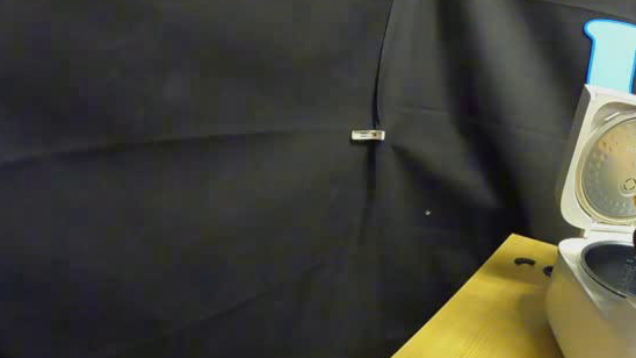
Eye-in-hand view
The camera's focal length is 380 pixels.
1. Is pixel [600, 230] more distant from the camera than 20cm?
yes
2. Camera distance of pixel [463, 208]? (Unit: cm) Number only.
91
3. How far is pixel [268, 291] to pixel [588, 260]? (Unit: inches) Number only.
26
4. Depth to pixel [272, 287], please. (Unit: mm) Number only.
820
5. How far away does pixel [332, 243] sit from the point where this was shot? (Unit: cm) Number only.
93
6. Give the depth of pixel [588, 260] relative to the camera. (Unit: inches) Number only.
16
